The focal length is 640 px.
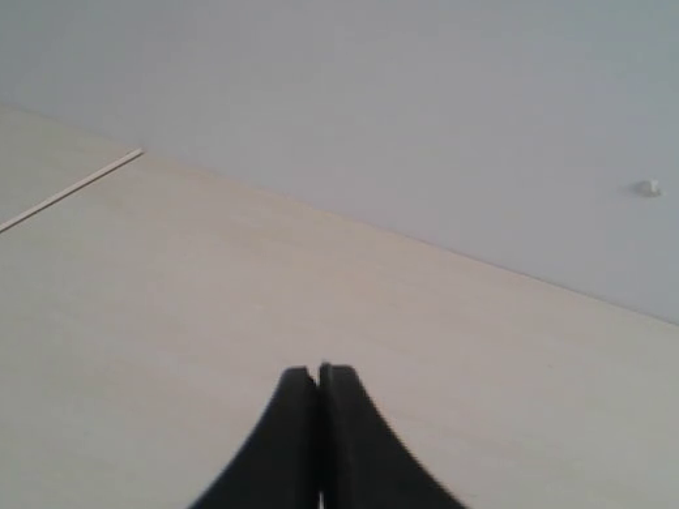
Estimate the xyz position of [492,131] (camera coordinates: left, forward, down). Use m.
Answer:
(-0.143, 0.608, -0.116)

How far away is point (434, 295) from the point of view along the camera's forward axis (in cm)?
60.1

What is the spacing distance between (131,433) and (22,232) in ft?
0.79

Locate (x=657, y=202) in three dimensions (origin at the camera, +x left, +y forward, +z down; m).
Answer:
(-0.290, 0.606, -0.047)

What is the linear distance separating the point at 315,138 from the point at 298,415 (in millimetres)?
576

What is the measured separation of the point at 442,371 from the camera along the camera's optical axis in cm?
50.1

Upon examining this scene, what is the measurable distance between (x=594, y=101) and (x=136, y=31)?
44.2cm

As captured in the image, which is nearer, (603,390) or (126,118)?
(603,390)

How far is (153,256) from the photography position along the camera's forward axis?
0.54 m

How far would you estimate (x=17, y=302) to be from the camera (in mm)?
446

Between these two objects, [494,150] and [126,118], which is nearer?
[494,150]

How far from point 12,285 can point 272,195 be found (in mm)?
306

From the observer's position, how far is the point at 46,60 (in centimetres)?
68.4

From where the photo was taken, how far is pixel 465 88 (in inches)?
23.35

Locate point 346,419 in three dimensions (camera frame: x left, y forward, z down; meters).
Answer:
(-0.001, 0.095, 0.024)

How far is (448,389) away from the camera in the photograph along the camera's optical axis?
481mm

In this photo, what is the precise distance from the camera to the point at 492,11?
55.4 centimetres

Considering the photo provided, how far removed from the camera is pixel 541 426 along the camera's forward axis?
47.2 centimetres

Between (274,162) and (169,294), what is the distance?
0.23m

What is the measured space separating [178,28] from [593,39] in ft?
1.25

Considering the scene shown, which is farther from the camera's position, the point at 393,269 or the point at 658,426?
the point at 393,269

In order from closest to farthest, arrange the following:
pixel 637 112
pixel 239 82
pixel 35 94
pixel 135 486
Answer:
pixel 135 486 < pixel 637 112 < pixel 239 82 < pixel 35 94

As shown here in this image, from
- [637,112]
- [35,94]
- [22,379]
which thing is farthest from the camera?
[35,94]
